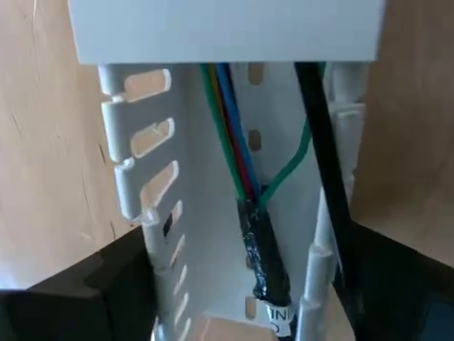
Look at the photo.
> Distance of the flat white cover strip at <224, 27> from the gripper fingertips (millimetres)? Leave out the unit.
73
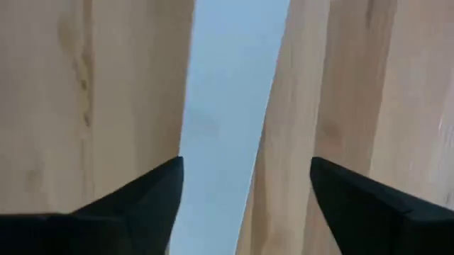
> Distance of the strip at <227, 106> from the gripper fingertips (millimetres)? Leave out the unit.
72
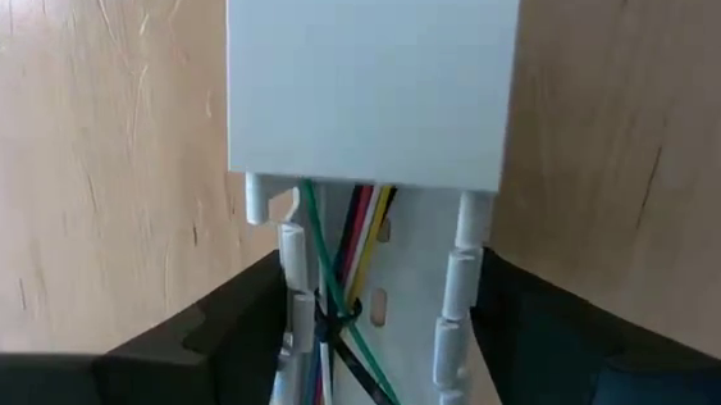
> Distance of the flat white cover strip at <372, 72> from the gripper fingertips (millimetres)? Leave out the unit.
57
